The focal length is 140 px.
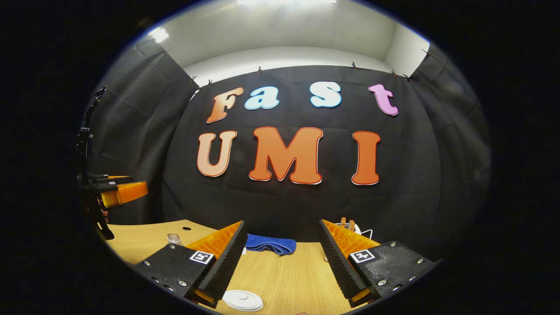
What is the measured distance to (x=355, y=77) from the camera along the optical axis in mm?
679

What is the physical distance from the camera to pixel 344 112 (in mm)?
641

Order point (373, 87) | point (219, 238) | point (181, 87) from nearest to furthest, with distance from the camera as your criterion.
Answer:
1. point (219, 238)
2. point (373, 87)
3. point (181, 87)

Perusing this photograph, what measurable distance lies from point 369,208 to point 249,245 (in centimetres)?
59.6

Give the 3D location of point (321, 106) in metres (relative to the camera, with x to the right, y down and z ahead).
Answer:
(0.221, -0.340, 0.689)

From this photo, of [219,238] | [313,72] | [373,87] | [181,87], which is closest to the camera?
[219,238]

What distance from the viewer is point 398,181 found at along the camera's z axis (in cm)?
48.9

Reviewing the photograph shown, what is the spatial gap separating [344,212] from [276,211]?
33.2 cm

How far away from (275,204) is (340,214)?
31.9 centimetres

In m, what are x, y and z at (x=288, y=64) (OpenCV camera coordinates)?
(0.069, -0.953, 0.948)

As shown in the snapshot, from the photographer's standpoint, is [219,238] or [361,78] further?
[361,78]

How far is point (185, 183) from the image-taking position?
77.0 centimetres

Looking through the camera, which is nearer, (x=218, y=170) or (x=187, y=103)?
(x=218, y=170)

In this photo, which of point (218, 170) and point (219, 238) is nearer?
point (219, 238)

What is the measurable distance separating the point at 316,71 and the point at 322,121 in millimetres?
501

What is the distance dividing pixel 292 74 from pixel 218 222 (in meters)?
1.193

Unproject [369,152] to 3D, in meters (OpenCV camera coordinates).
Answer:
(0.412, -0.045, 0.560)

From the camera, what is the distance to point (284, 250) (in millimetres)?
479

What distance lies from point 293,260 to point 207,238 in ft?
1.706

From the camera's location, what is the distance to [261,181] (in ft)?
2.234

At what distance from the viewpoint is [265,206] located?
2.155ft

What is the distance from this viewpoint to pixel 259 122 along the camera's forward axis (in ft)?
2.491

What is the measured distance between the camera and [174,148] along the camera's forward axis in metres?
0.871
